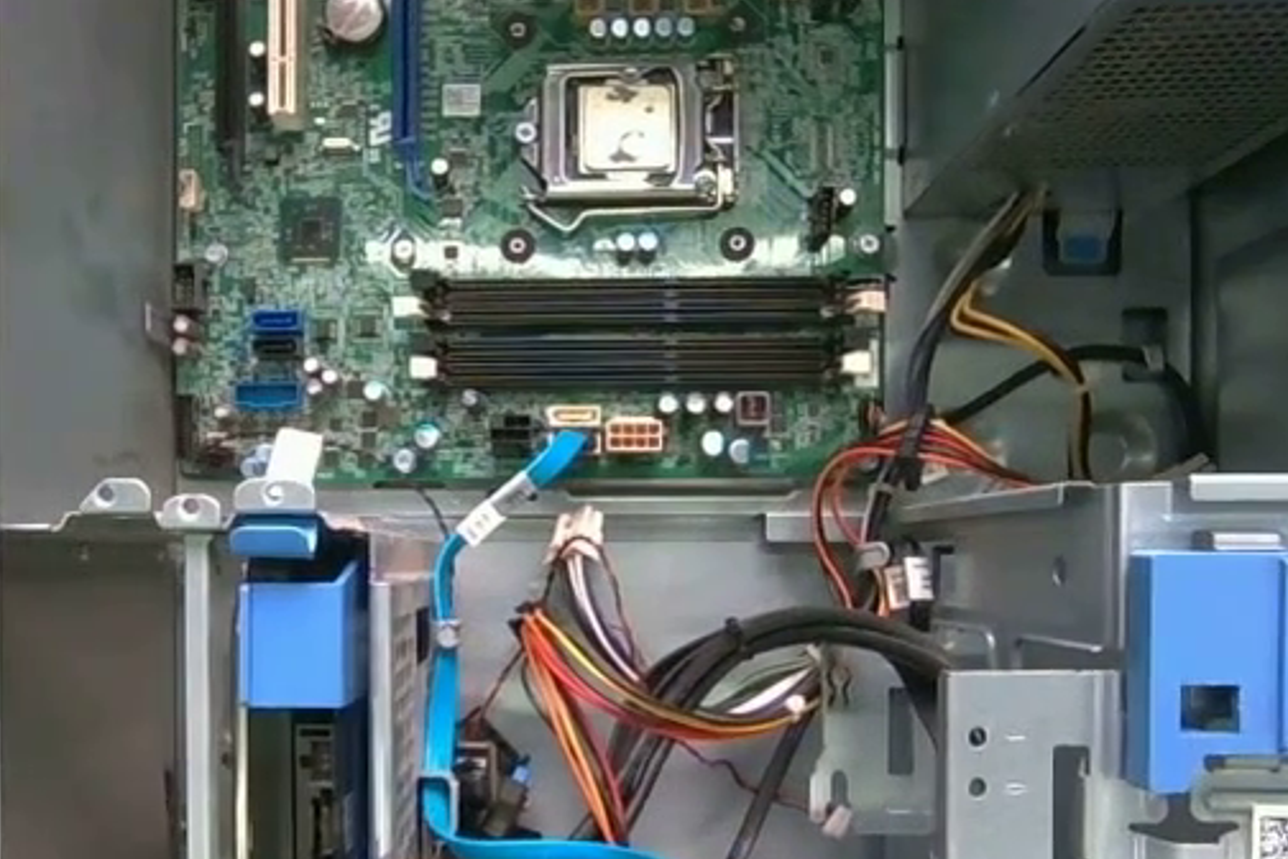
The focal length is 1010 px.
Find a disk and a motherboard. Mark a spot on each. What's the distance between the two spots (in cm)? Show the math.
Disk: pixel (305, 809), depth: about 22.0 cm
Motherboard: pixel (548, 195), depth: about 35.1 cm
Offset in the image plane: about 19.0 cm
Depth offset = 35.1 - 22.0 = 13.1 cm
Distance = sqrt(offset in the image plane^2 + depth offset^2) = sqrt(19.0^2 + 13.1^2) = 23.1 cm
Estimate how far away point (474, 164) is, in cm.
35.7
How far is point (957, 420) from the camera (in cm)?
35.7
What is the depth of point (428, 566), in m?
0.299
